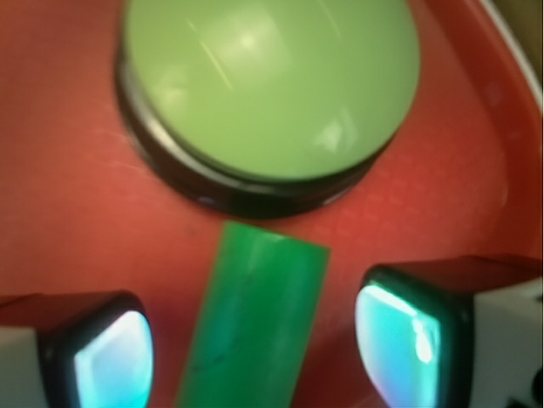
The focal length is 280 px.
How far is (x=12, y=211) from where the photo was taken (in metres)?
0.08

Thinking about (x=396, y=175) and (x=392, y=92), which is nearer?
(x=392, y=92)

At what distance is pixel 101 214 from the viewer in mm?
85

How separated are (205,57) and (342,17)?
3.6 cm

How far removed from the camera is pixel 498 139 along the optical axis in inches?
4.32

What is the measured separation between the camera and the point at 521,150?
0.344 ft

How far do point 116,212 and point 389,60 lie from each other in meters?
0.09

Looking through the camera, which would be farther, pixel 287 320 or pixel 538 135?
pixel 538 135

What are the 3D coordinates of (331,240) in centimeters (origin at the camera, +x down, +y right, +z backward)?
(1.1, 2.5, -9.6)

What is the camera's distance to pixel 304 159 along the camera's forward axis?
0.06 m

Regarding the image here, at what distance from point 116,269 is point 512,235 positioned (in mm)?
149

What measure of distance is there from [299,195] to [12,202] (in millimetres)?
88

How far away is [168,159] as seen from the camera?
7.2cm

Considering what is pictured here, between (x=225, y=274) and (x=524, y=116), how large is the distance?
13.1 cm

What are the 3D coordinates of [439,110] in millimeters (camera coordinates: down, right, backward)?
(-39, 72, -107)

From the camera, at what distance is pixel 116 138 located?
3.47 inches

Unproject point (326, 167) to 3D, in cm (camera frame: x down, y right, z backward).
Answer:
(-0.9, 1.6, -6.4)

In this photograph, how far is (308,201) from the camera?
0.273ft

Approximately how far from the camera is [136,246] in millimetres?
86

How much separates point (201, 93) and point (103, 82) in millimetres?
50

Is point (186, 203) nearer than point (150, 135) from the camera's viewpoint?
No
